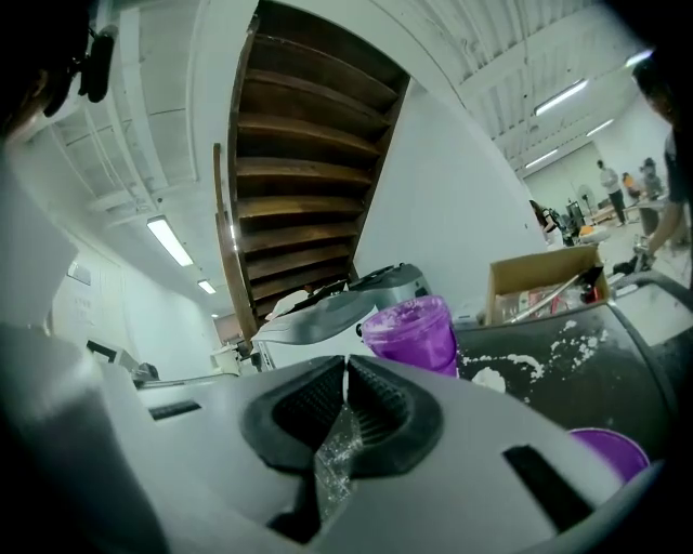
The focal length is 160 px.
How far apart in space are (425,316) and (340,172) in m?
1.356

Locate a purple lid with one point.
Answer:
(612, 449)

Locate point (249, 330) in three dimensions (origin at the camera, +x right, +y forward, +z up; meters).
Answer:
(-0.904, 1.361, -0.525)

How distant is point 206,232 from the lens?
6.425ft

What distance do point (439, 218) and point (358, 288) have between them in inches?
33.03

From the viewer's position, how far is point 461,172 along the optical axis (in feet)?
3.036

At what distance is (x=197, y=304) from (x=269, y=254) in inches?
155.80

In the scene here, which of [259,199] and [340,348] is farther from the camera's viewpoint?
[259,199]

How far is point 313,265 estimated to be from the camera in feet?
6.146

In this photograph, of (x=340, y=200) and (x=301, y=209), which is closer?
(x=301, y=209)

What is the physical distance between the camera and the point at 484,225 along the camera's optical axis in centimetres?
92.2

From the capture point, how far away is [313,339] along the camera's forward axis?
1.682 feet

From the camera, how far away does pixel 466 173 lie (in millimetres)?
907

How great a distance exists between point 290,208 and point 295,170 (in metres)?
0.278

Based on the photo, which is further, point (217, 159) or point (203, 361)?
point (203, 361)

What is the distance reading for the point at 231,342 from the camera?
3.944 metres

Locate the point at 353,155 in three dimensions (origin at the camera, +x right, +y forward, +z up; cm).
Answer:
(6.2, 118.9, 99.7)

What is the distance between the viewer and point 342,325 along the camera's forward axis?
579 millimetres
